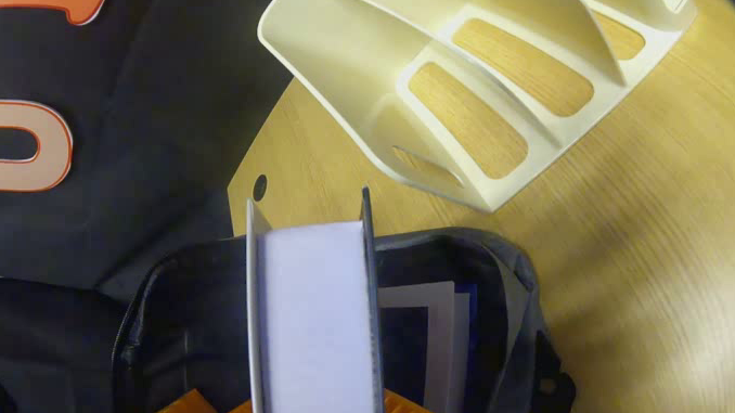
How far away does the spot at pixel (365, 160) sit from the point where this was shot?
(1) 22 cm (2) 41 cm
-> (2)
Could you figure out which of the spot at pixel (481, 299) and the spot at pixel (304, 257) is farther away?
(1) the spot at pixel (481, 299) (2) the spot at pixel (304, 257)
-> (1)
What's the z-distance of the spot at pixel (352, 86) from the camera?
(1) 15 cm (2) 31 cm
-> (2)
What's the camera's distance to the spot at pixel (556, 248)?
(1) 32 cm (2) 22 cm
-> (2)
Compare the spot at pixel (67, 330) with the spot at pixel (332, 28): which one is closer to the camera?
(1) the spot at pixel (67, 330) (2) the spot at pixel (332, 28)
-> (2)
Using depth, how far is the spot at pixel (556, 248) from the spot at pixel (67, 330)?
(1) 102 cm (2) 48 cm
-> (1)
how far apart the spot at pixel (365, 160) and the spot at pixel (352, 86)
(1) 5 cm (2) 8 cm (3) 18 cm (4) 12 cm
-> (4)
